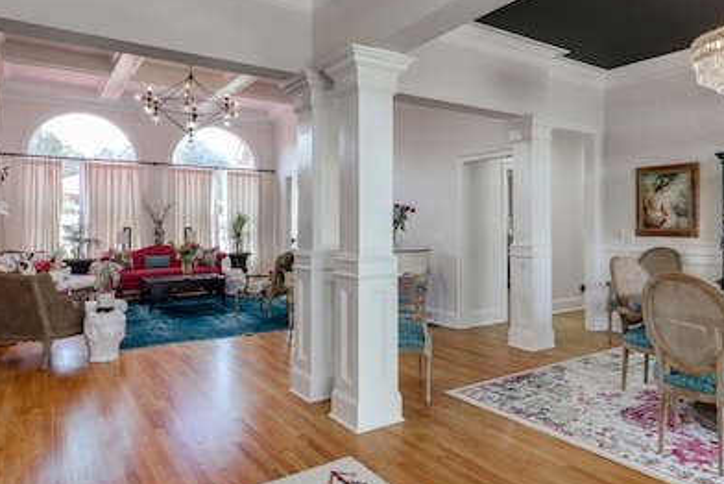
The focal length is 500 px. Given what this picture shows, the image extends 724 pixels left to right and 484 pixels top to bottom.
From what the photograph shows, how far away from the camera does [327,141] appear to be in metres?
3.67

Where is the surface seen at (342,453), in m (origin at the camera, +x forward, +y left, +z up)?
(2.89, 0.09, -1.19)

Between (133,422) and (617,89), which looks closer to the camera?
(133,422)

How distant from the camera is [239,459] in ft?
9.44

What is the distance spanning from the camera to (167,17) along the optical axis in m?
3.13

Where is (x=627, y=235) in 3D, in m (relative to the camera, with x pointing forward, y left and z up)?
(5.58, -3.10, 0.08)

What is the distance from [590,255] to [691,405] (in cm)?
287

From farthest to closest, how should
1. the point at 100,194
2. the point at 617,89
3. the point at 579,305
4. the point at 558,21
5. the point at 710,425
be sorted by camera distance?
the point at 100,194 → the point at 579,305 → the point at 617,89 → the point at 558,21 → the point at 710,425

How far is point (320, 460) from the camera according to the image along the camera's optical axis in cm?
281

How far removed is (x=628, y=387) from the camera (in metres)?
3.76

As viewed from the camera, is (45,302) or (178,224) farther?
(178,224)

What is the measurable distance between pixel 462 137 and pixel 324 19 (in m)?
3.16

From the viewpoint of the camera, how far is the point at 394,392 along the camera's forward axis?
11.0 ft

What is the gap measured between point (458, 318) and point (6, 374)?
15.1ft

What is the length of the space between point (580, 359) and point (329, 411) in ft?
8.39

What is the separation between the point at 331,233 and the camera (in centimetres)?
370

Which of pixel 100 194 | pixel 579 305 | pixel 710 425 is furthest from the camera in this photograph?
pixel 100 194

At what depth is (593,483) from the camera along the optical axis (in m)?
2.46

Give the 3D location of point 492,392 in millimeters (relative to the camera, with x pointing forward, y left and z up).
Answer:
(3796, -1009, -1143)

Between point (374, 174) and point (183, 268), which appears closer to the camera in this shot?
point (374, 174)

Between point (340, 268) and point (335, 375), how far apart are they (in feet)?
2.45

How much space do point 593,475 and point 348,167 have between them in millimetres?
2265

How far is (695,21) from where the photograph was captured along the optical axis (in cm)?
409
